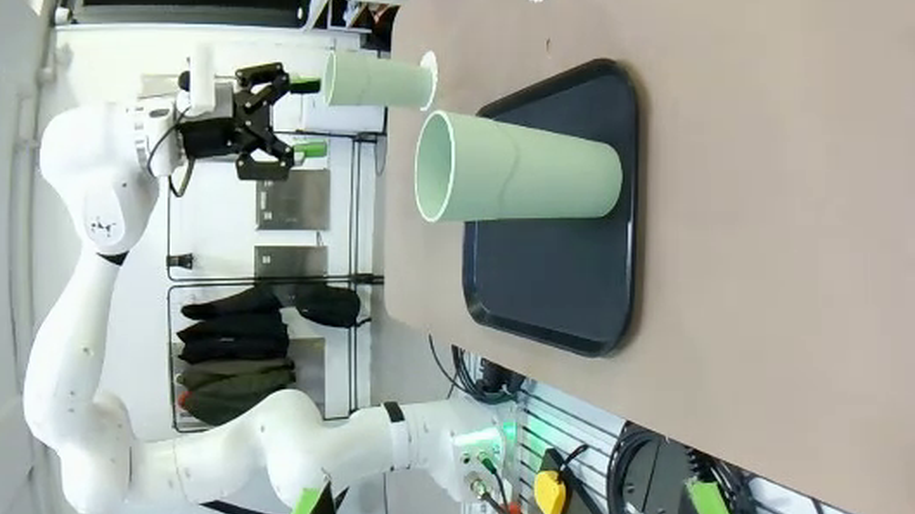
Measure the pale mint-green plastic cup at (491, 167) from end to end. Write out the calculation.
Physical size ≈ 17.1 cm
Edge pixels: (415, 167), (620, 167)
Apparent size = 620 − 415 = 205 px
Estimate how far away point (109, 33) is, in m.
3.510
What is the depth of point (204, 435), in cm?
91.1
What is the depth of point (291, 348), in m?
4.289
